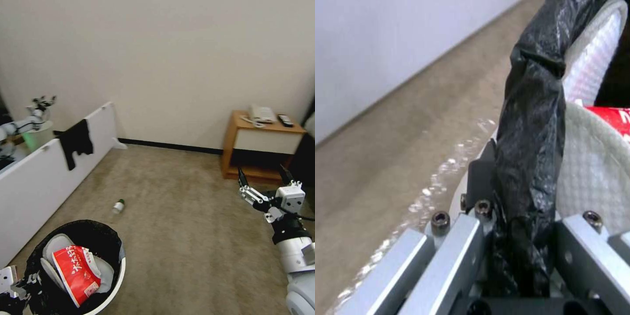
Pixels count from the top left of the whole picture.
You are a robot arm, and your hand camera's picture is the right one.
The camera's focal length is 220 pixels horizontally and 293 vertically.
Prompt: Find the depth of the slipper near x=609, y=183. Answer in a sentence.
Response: The slipper near x=609, y=183 sits about 114 millimeters away.

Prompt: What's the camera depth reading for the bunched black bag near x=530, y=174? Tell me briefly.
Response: Roughly 94 millimeters from the viewpoint.

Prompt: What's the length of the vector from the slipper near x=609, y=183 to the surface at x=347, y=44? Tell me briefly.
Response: Roughly 546 millimeters in a straight line.

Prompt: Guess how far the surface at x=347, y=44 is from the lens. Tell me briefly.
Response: Roughly 484 millimeters.

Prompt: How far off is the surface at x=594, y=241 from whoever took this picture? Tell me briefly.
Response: Somewhere near 76 millimeters.

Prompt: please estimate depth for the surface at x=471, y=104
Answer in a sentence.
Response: The camera is 653 millimeters from the surface at x=471, y=104.

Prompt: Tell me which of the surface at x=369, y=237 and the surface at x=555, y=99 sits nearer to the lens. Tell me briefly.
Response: Closer: the surface at x=555, y=99

